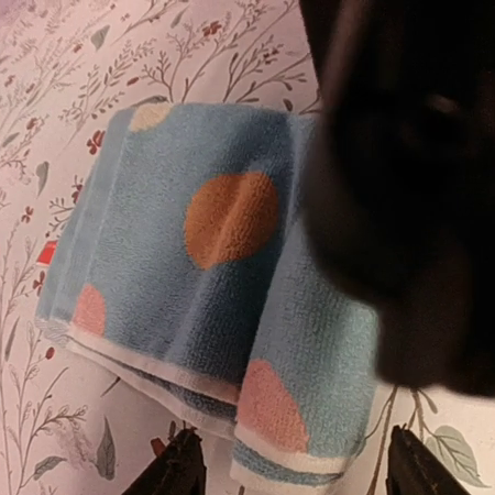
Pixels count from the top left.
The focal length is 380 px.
(1) Tell me the sideways distance I'd have to cover to line up with the towel near 184,283. In millimetres, please.
Solution: 45 to the left
(2) Tool frame: the towel near 184,283's up/down offset from the tool axis? In millimetres, please.
Solution: 15 up
(3) How far is the towel near 184,283 in front of your fingers, counting only the direction they point? In millimetres, please.
Solution: 65
